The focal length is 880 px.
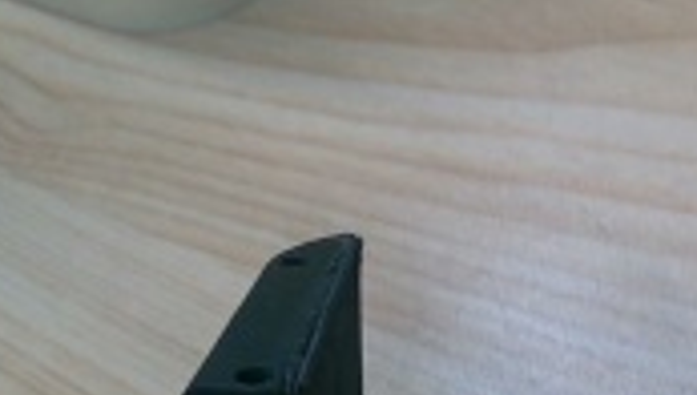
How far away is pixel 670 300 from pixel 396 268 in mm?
43

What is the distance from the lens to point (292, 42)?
0.584 ft

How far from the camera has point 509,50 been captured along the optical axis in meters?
0.166

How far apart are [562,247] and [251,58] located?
74 millimetres

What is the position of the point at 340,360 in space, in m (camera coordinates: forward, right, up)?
(0.088, -0.001, -0.016)

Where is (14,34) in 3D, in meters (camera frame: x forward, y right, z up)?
(0.194, -0.068, 0.033)

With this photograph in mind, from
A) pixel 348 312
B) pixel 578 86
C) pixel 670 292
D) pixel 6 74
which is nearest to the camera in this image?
pixel 348 312

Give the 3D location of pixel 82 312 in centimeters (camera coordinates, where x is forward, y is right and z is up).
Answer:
(14.6, -4.2, -1.9)

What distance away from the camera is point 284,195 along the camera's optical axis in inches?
6.05

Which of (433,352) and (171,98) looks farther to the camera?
(171,98)

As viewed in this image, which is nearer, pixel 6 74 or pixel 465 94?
pixel 465 94

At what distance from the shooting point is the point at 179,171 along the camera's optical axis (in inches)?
6.36

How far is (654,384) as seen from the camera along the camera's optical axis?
11.9 centimetres

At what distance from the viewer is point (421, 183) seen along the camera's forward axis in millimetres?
150

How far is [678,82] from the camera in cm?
15.3

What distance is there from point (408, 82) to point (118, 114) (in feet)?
0.180

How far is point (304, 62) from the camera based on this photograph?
17.3 cm

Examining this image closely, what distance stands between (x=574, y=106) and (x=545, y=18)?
0.079 ft

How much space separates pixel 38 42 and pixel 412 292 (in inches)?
4.01

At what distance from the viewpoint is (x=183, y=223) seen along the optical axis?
0.154m

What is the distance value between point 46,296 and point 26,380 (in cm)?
1.5

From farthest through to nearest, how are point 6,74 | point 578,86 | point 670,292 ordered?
1. point 6,74
2. point 578,86
3. point 670,292
